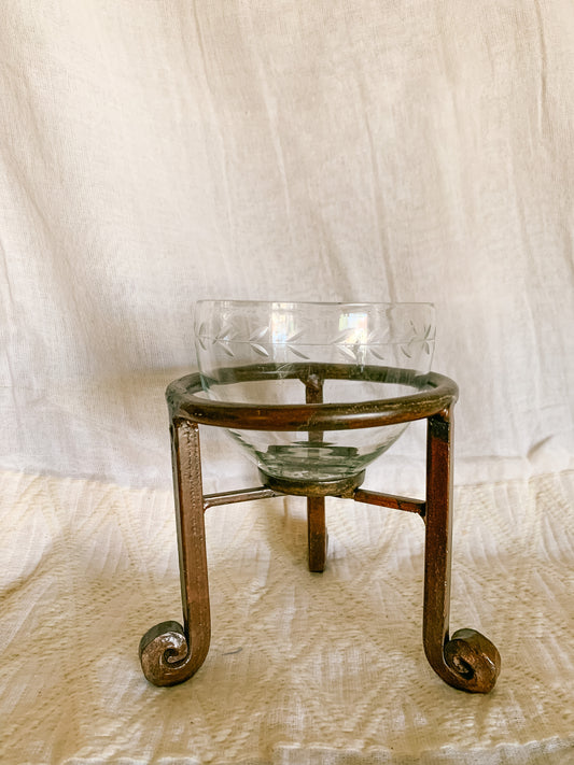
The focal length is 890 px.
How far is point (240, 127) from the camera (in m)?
0.594
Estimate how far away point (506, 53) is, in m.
0.587
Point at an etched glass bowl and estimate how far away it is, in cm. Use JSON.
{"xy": [321, 367], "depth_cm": 53.2}
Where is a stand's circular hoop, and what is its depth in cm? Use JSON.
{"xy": [312, 414], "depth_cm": 41.1}
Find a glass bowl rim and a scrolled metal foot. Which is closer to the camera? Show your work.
Glass bowl rim: pixel (315, 302), depth ≈ 51.4 cm
Scrolled metal foot: pixel (166, 654), depth ≈ 45.2 cm
Depths: 45.2 < 51.4
Answer: scrolled metal foot
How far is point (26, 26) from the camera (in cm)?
55.0
